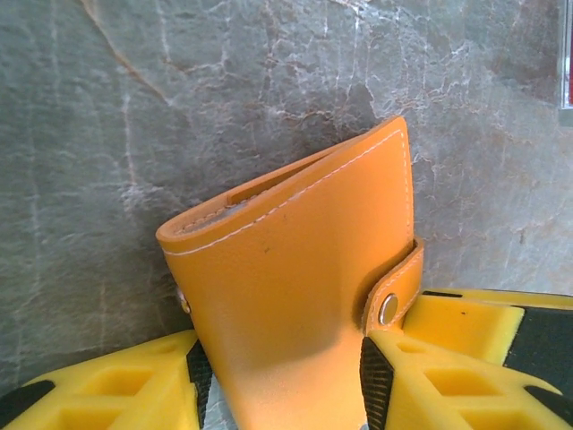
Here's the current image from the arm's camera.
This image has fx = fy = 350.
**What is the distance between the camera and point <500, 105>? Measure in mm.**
168

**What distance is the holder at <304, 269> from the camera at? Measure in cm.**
8.4

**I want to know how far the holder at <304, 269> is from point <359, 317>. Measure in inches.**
1.2

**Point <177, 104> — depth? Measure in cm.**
7.3

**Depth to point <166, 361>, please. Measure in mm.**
72

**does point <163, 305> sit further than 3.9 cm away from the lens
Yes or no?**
yes

